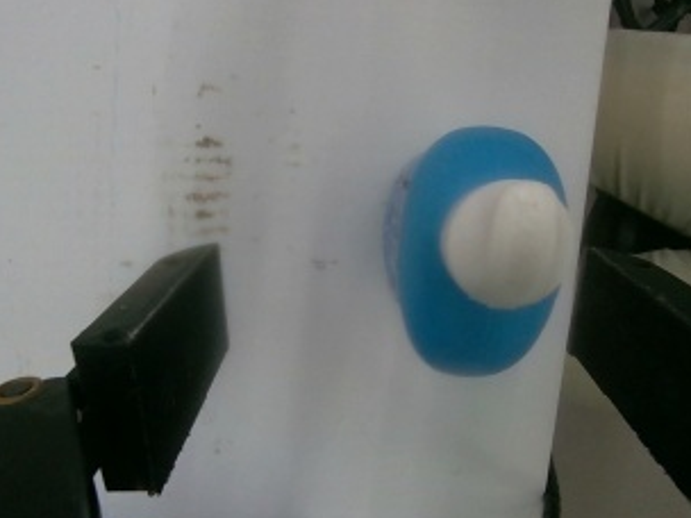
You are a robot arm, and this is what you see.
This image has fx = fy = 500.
Looking through the camera, the white cap seen at (503, 244) is about 4.6 inches away.
The camera is separated from pixel (451, 371) by 6.6 inches.
Pixel (253, 444) has a depth from the camera of 13.0 inches.
Measured from the camera, pixel (142, 126) sits behind pixel (146, 485) by 9.3 inches.
The scene depth at pixel (426, 466) is 12.9 inches.
In the real scene, pixel (426, 466) and the white cap seen at (503, 244) are separated by 10.0 inches, point to point.
The scene depth at pixel (144, 496) is 13.2 inches.
